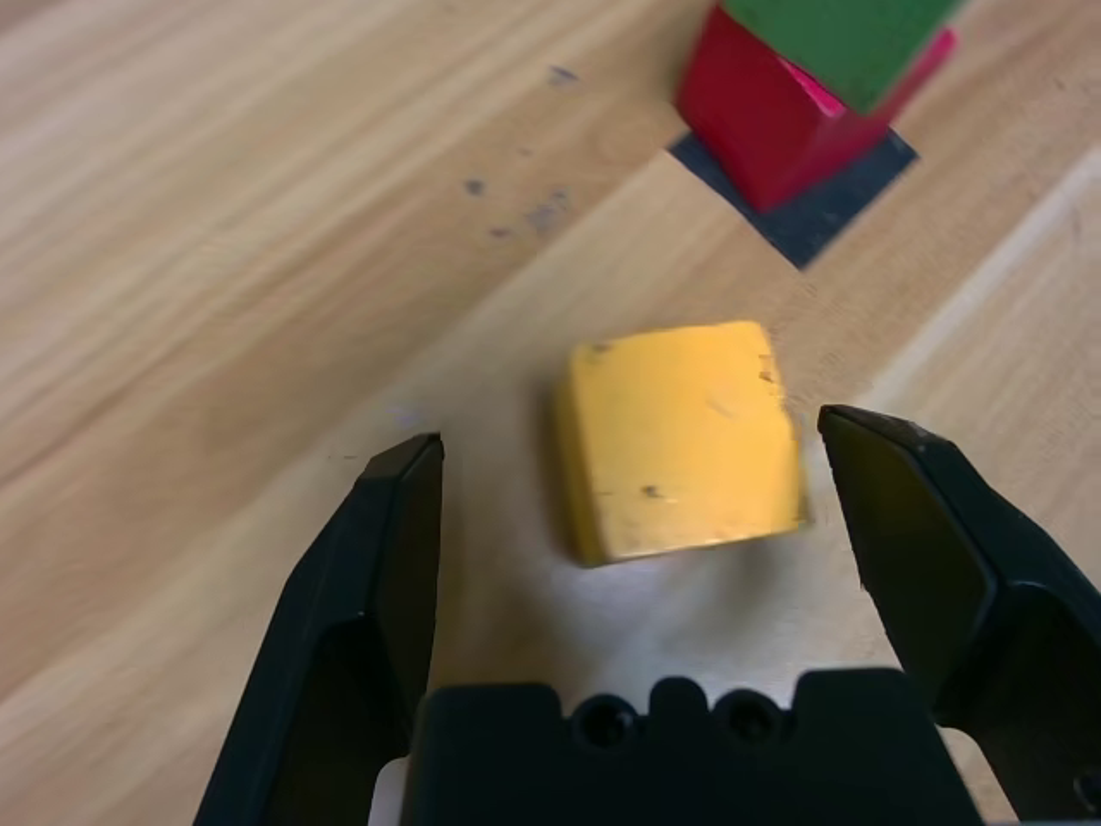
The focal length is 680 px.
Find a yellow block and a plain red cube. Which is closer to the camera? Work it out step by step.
Yellow block: pixel (678, 434), depth ≈ 12.1 cm
Plain red cube: pixel (778, 133), depth ≈ 15.5 cm
Comparison: 12.1 < 15.5
Closer: yellow block
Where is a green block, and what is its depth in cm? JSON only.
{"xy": [857, 47], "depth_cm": 13.2}
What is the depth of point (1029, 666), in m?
0.076
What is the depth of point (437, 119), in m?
0.170
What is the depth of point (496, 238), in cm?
16.4
